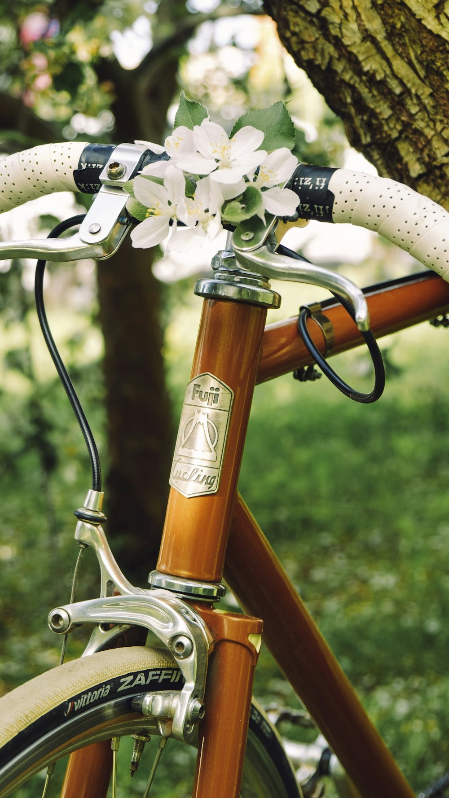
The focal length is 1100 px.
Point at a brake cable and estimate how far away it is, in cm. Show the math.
Position in the image: (58, 357)
Opposite edges: (51, 230), (92, 489)
Size in pixels = sqrt((92 - 51)^2 + (489 - 230)^2) = 262 px
Real size ≈ 15.1 cm
Depth = focal length * real size / size in pixels = 1100 * 15.1 / 262 = 63.4 cm
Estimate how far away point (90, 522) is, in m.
0.60
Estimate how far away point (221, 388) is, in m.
0.59
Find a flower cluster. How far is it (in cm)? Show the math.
Position in the image: (212, 178)
Opposite edges: (132, 232), (292, 136)
Size in pixels = sqrt((292 - 132)^2 + (232 - 136)^2) = 187 px
Real size ≈ 9.3 cm
Depth = focal length * real size / size in pixels = 1100 * 9.3 / 187 = 54.7 cm
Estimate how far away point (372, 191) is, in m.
0.56
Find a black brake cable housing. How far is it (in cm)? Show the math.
Position in the image: (322, 359)
Opposite edges: (277, 249), (376, 401)
Size in pixels = sqrt((376 - 277)^2 + (401 - 249)^2) = 181 px
Real size ≈ 9.7 cm
Depth = focal length * real size / size in pixels = 1100 * 9.7 / 181 = 59.0 cm
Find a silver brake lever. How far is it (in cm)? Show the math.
Position in the image: (303, 274)
Opposite edges: (232, 244), (367, 305)
Size in pixels = sqrt((367 - 232)^2 + (305 - 244)^2) = 148 px
Real size ≈ 7.2 cm
Depth = focal length * real size / size in pixels = 1100 * 7.2 / 148 = 53.5 cm
